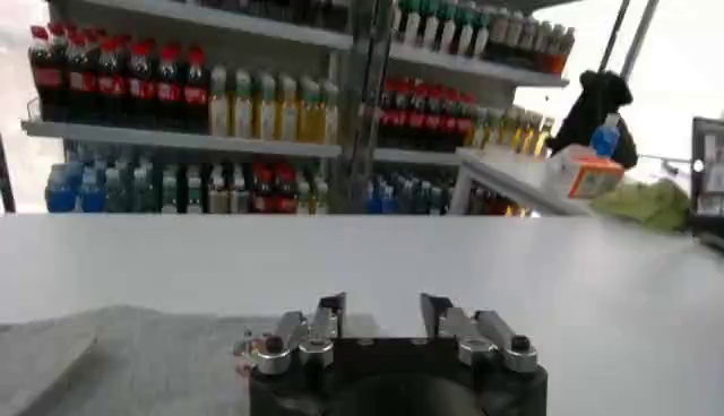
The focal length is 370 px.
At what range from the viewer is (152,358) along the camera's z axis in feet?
0.820

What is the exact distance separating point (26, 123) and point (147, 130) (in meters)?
0.289

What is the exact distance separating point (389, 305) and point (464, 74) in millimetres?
1625

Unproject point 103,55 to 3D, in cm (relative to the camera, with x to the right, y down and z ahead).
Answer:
(-71.0, -42.9, 101.1)

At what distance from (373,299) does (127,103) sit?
1.059 meters

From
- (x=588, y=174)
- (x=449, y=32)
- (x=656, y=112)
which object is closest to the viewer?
(x=588, y=174)

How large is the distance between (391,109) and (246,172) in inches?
22.83

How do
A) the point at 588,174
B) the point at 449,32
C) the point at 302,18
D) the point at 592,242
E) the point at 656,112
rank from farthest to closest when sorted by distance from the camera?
the point at 656,112, the point at 449,32, the point at 302,18, the point at 588,174, the point at 592,242

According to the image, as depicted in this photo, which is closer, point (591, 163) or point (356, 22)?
point (591, 163)

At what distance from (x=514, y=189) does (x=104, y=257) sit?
999 millimetres

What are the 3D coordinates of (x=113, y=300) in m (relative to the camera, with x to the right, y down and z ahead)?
(-0.214, 0.075, 0.318)

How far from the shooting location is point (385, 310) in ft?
1.209

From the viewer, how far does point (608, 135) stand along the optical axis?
1.063 meters

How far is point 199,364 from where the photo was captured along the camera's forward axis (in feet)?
0.834

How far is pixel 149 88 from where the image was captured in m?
1.064

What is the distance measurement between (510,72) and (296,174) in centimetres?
93.4

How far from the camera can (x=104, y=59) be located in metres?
1.012

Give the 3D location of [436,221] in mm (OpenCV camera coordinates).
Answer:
(120, 14, 616)

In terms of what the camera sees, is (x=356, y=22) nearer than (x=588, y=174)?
No

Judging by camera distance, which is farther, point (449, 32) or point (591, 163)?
point (449, 32)

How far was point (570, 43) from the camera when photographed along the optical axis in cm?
152.8

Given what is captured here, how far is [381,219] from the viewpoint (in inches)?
22.94

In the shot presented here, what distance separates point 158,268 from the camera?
37.0 cm
